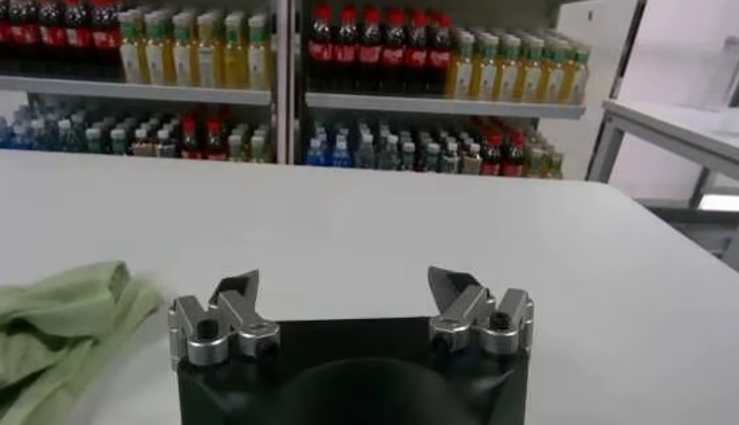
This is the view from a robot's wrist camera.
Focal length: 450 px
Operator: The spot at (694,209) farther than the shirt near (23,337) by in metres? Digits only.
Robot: 2.08
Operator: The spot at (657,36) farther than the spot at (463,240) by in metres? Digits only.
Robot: 1.51
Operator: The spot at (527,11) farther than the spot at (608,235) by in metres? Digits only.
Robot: 1.14
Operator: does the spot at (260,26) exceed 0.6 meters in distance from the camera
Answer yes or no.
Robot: Yes.
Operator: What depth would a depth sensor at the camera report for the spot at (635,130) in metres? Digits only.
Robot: 1.17
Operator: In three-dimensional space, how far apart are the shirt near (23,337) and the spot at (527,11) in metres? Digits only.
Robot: 1.76
